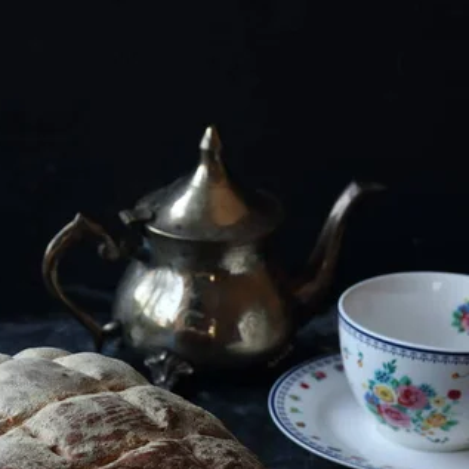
At what distance from the camera does the teapot lid at pixel (207, 203) appear? (in cm)
roughly 131 cm
Give me the depth of the teapot body at pixel (204, 304). (in cm)
roughly 132 cm
I need the actual distance from the point at (219, 241) to the teapot spout at pixel (327, 250), not the on-screen one. (in cm)
roughly 10 cm
Estimate how far from the lens the teapot handle at pixel (55, 261) is. (in cm)
roughly 135 cm
